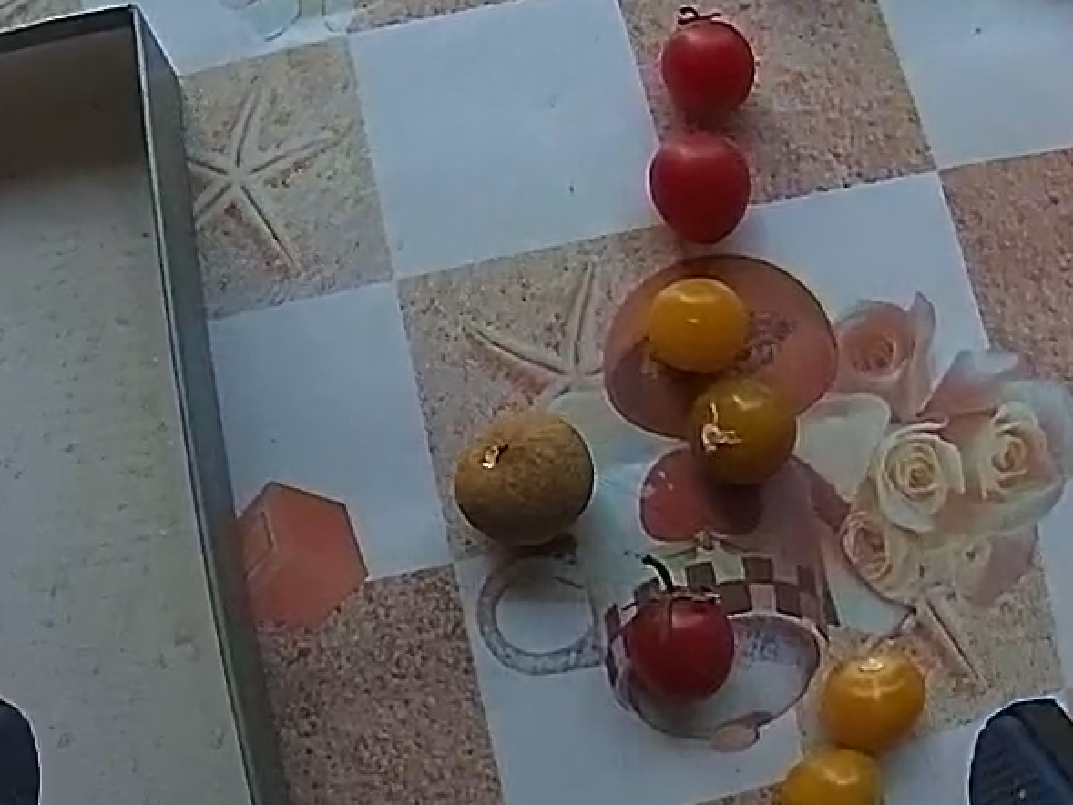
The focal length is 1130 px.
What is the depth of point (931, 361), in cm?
24.5
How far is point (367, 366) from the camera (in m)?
0.246
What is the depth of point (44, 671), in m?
0.230
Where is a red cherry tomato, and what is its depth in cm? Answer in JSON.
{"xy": [693, 175], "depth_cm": 23.7}
